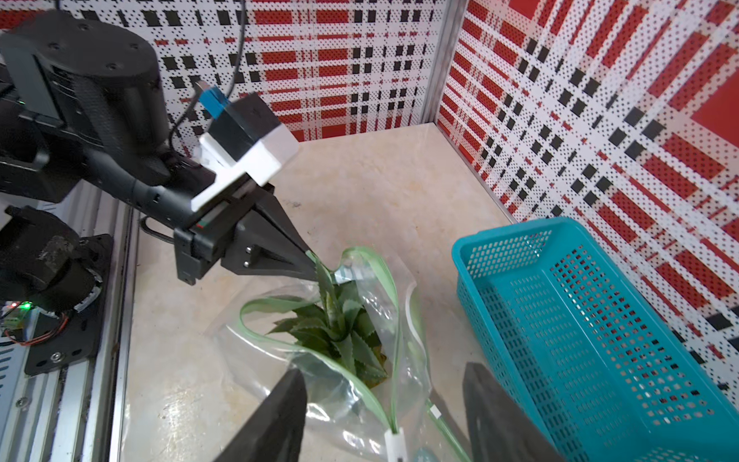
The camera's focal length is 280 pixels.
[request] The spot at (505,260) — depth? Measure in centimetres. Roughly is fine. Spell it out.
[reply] Fifty-one centimetres
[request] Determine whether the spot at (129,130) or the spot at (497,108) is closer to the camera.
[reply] The spot at (129,130)
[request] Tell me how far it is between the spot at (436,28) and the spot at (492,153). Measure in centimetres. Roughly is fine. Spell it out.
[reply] Thirty-one centimetres
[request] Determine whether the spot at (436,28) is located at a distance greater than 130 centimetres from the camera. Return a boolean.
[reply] False
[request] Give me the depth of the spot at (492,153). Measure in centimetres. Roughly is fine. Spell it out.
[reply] Sixty-eight centimetres
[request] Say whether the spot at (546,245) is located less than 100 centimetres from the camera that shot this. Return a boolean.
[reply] True
